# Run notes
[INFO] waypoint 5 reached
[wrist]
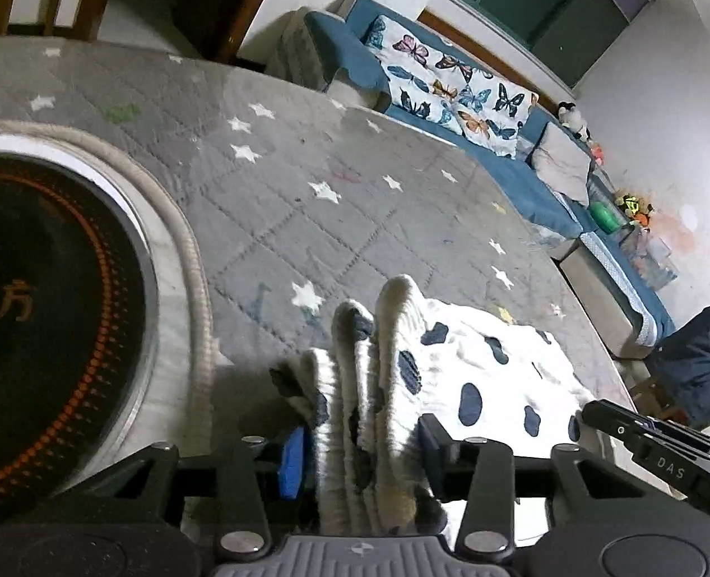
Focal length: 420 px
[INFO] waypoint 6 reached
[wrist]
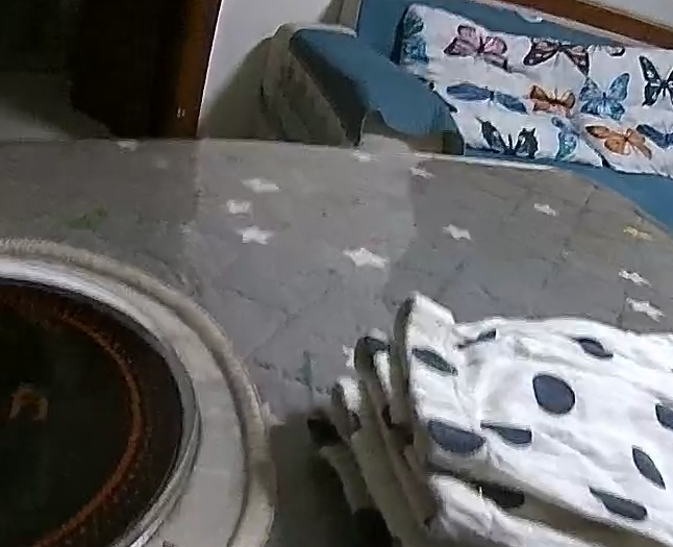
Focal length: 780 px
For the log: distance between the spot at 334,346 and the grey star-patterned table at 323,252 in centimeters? 11.5
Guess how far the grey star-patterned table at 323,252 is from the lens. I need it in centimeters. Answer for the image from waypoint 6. 50.8
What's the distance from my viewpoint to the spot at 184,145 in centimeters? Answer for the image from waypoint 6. 64.6
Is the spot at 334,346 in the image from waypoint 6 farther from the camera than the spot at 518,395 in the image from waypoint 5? Yes
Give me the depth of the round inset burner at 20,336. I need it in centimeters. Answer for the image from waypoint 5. 15.1
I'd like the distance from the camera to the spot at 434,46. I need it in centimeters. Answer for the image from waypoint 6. 214.9
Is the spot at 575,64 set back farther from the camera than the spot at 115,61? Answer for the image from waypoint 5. Yes
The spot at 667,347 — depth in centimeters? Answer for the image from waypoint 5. 169.3
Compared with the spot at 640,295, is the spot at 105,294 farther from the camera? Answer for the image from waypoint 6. No
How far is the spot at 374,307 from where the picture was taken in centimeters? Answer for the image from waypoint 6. 45.2
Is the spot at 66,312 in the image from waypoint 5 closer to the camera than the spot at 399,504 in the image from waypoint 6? Yes
